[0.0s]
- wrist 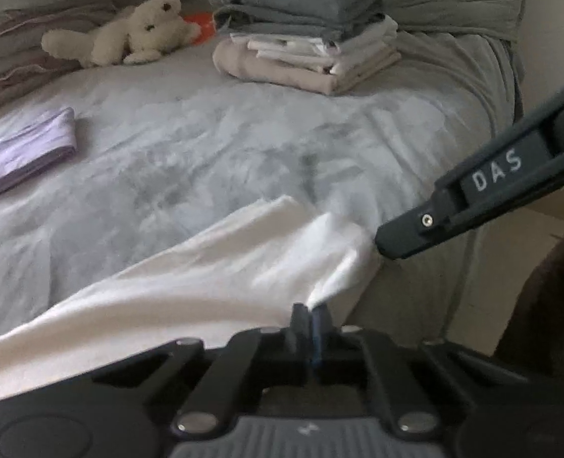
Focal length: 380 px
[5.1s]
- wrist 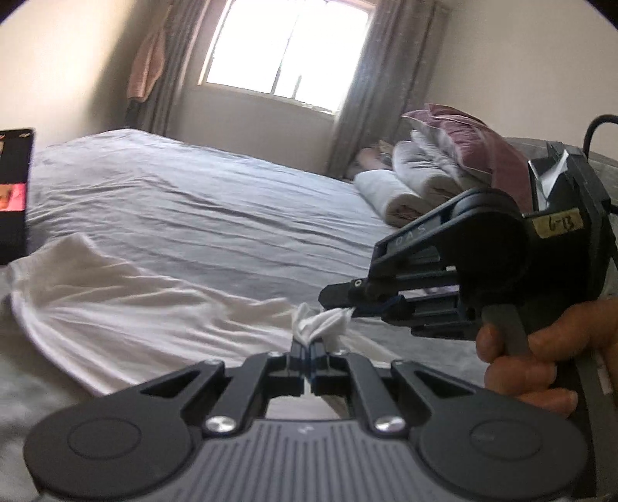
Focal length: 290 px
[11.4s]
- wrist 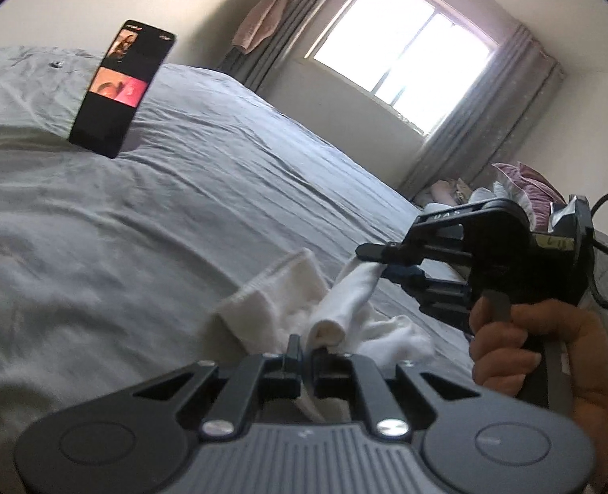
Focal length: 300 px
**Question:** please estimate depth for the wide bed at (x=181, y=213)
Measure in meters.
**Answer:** 0.274 m

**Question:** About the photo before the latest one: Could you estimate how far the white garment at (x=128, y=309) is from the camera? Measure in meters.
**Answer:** 0.229 m

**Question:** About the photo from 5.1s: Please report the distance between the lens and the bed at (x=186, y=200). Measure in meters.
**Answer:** 0.558 m

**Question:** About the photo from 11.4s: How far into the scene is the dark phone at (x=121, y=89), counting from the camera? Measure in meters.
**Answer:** 0.265 m

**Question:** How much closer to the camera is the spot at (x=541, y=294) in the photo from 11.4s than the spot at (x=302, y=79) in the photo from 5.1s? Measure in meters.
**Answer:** 2.174 m

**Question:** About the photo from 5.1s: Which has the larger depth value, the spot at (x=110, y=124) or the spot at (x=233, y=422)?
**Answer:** The spot at (x=110, y=124)

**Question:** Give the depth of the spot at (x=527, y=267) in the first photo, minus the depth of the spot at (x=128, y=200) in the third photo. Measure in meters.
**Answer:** 0.522 m

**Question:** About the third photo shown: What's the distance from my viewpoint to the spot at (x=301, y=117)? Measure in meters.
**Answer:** 2.535 m

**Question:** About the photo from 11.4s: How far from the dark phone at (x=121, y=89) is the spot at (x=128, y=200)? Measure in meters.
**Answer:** 0.152 m

